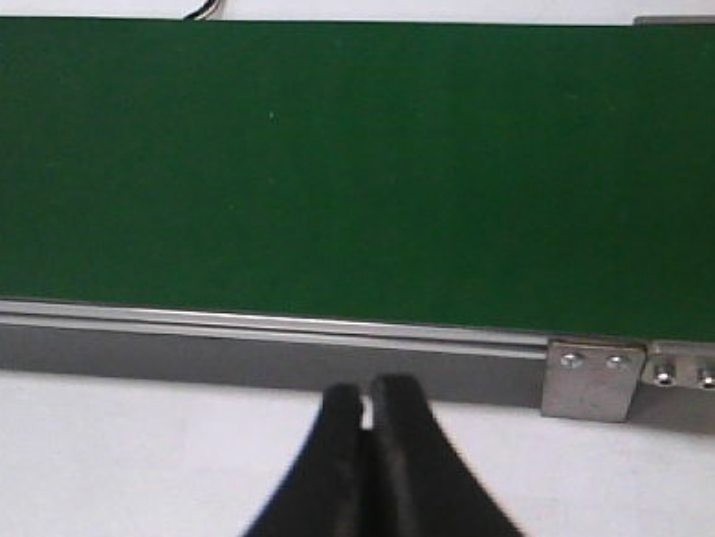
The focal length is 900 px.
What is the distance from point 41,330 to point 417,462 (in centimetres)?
30.0

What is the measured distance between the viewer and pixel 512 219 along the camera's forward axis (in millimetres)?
340

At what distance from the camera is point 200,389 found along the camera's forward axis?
39.8cm

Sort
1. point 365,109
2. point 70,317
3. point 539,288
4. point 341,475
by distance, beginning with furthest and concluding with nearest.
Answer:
1. point 365,109
2. point 70,317
3. point 539,288
4. point 341,475

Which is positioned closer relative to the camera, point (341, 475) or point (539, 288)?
point (341, 475)

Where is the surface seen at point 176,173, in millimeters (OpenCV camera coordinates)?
(-74, -39, 369)

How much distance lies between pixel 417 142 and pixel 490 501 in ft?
0.941

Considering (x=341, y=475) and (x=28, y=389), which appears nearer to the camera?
(x=341, y=475)

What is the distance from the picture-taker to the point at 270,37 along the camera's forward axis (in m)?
0.399

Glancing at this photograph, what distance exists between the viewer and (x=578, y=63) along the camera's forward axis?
1.223ft

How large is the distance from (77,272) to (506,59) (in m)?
0.195

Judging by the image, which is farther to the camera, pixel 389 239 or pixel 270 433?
pixel 270 433

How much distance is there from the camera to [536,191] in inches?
13.58

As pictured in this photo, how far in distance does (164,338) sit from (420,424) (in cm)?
26.8

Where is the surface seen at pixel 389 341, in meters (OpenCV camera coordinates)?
(0.012, 0.026, 0.329)

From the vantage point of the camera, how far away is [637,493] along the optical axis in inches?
13.99

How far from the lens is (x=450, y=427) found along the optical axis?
0.378 meters

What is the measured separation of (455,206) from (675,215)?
8.1 centimetres

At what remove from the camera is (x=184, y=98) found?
38.8cm

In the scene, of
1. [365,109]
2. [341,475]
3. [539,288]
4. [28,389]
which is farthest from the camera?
[28,389]

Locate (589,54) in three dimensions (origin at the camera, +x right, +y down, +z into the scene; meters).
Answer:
(0.097, -0.090, 0.374)

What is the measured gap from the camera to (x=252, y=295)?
0.337m

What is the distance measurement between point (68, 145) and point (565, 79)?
0.211 meters
